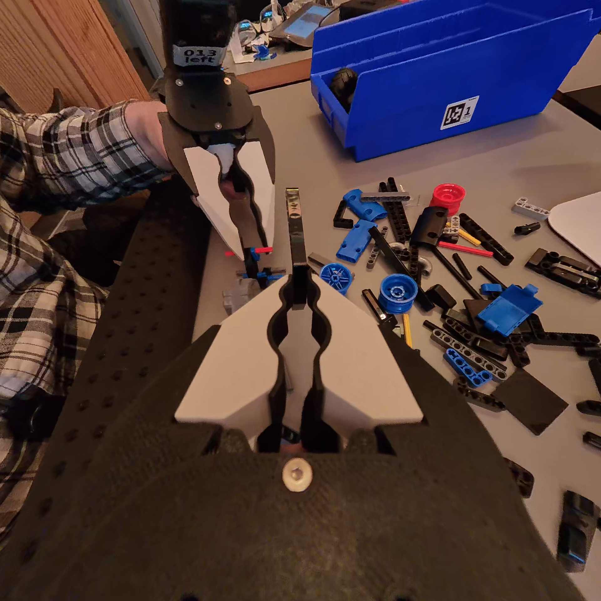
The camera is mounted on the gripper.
Prompt: Give me the range from the camera to the blue bin @ (423, 123). I need it in m.
Response: Approx. 0.326 m.

Prompt: How far back is pixel (498, 173) relative to the long black beam @ (295, 234), as seen by the camera (m)?
Response: Approx. 0.150 m.

Prompt: Give me the range from the camera to pixel (467, 313). I need it in m.
Response: Approx. 0.214 m.

Prompt: How much distance lies between the blue bin @ (423, 123) and the long black beam @ (295, 234), point to point (m)?
Response: Approx. 0.306 m.

Prompt: What's the distance to the red wheel @ (447, 197) from the camera position (m)?
Response: Approx. 0.273 m.

Prompt: Which is at a greater distance from the camera, pixel (479, 59) or pixel (43, 535)?
Response: Pixel (479, 59).

